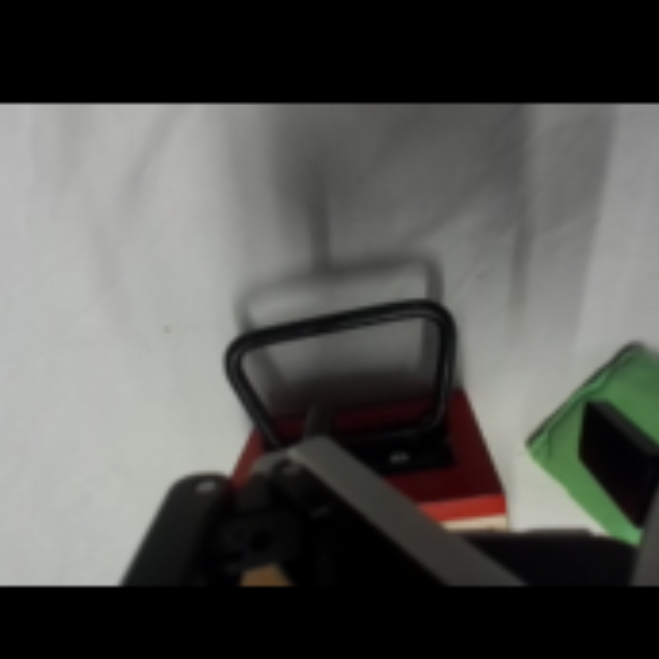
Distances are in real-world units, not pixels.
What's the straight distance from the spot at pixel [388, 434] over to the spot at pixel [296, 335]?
About 62 mm

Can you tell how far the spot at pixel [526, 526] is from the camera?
About 288 mm

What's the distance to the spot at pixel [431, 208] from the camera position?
About 213 mm

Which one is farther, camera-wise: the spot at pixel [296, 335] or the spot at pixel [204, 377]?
The spot at pixel [204, 377]

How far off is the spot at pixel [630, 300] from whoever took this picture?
About 223 mm

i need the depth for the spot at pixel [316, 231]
About 221 mm

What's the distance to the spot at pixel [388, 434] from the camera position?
About 209 mm

